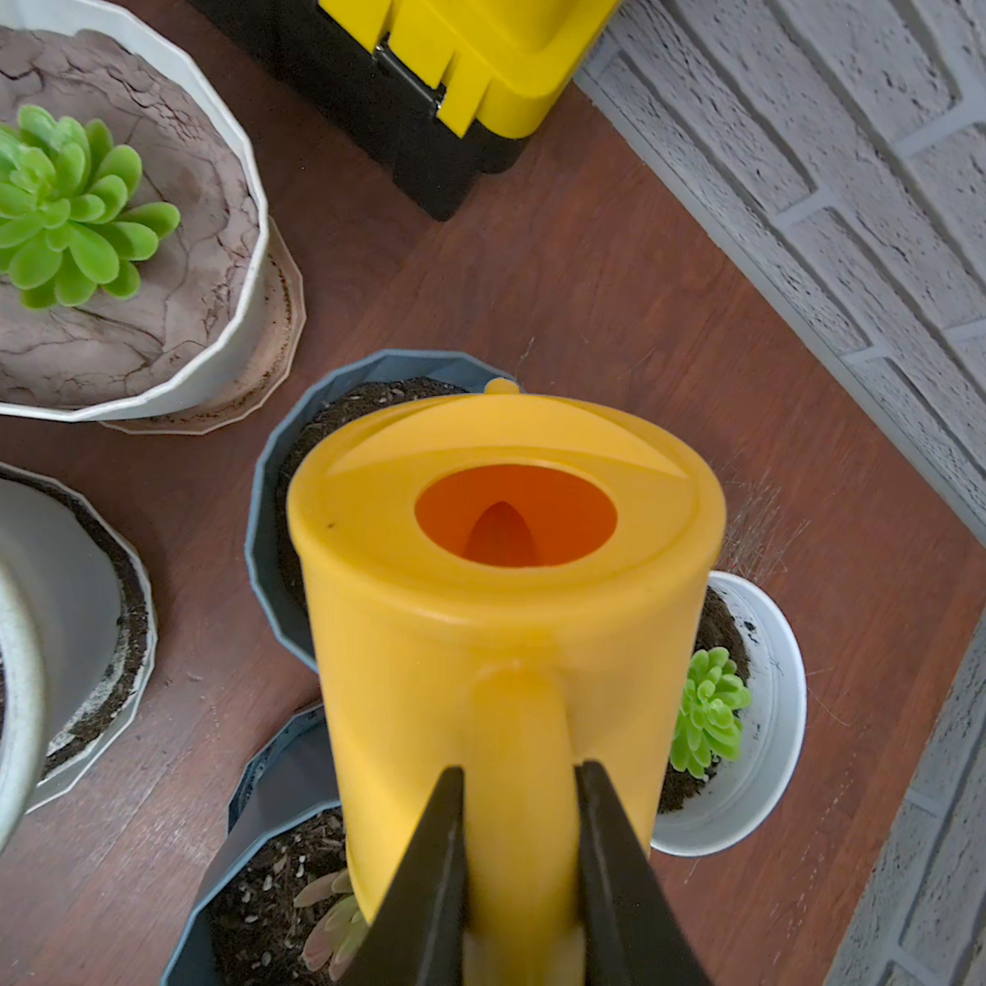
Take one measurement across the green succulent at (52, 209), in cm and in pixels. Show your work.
True size ~ 6.1 cm
Opposite edges: (9, 277), (106, 127)
Apparent size = sqrt((106 - 9)**2 + (277 - 127)**2) = 179 px
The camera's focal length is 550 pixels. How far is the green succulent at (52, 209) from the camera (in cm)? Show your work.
Distance = focal length * true size / apparent size = 550 * 6.1 / 179 = 18.7 cm
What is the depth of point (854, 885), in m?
0.477
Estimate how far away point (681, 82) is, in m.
0.394
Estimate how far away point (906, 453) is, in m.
0.525
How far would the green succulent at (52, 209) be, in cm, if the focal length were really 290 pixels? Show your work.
Distance = focal length * true size / apparent size = 290 * 6.1 / 179 = 9.9 cm
